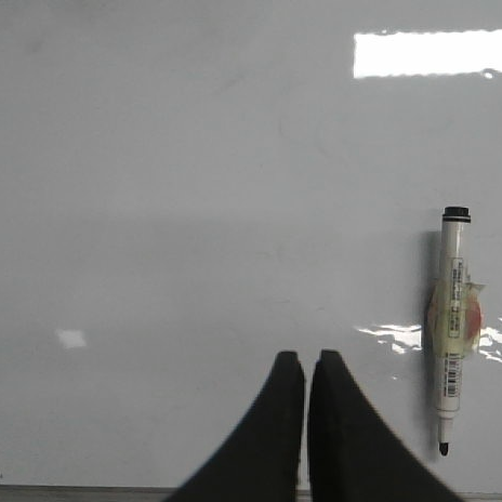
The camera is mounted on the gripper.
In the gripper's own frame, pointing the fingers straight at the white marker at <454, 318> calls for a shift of 0.083 meters to the right and 0.071 meters down.
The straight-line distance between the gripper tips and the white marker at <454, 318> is 0.193 meters.
